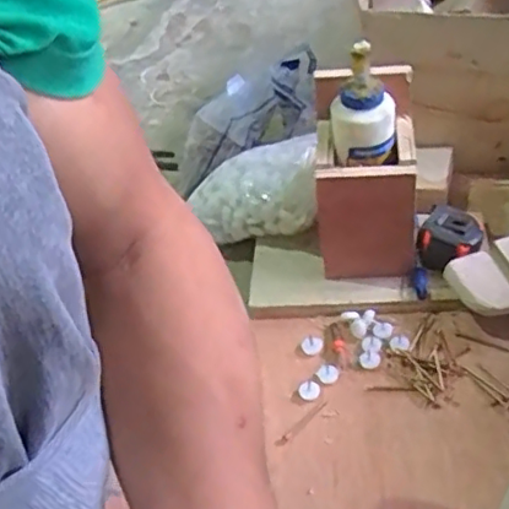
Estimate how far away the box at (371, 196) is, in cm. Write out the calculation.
Opposite edges: (374, 66), (372, 278)
Actual span ≈ 21.7 cm
Span in the image = √((374 − 372)² + (278 − 66)²) = 212 px
Focal length ≈ 700 px
Depth = focal length × actual span ÷ span in the image = 700 × 21.7 ÷ 212 = 71.7 cm
